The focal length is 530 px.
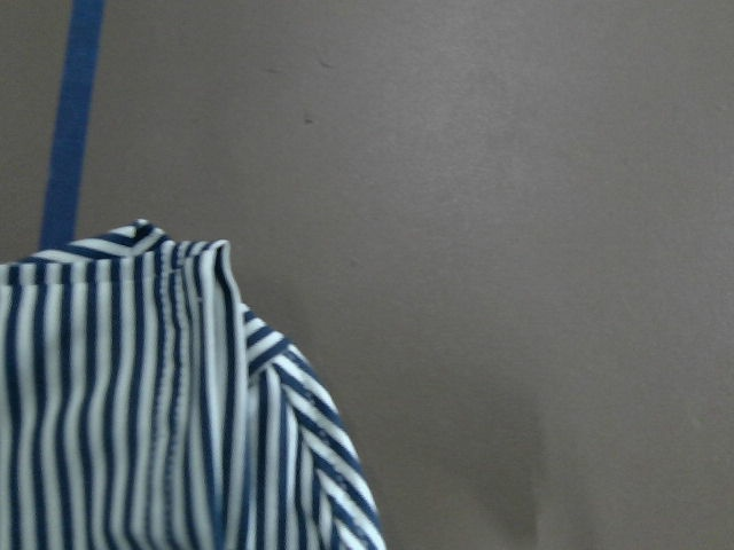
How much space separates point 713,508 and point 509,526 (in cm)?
6.9

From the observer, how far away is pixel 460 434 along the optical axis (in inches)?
6.42

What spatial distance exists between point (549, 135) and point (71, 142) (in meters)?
0.16

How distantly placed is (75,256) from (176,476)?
0.228ft

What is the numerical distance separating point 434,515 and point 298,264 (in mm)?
87

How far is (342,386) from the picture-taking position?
0.16m

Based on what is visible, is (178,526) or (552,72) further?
(552,72)

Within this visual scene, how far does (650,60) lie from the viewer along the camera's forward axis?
7.66 inches

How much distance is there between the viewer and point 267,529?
0.15m

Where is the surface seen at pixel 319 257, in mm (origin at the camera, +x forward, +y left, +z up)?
(168, 16, 5)

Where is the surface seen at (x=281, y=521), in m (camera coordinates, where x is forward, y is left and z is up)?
(0.148, 0.024, -0.070)

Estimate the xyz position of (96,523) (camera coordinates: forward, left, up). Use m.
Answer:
(0.142, 0.073, -0.067)

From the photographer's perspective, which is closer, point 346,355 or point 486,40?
point 346,355

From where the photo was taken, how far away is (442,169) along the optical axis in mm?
177

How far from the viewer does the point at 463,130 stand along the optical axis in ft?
0.59

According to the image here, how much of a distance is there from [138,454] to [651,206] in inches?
7.17

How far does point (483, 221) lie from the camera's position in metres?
0.17

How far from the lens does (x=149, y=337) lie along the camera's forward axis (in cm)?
15.2

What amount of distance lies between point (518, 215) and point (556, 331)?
40 millimetres

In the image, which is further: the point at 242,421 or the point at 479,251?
the point at 479,251

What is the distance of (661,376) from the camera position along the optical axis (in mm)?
174
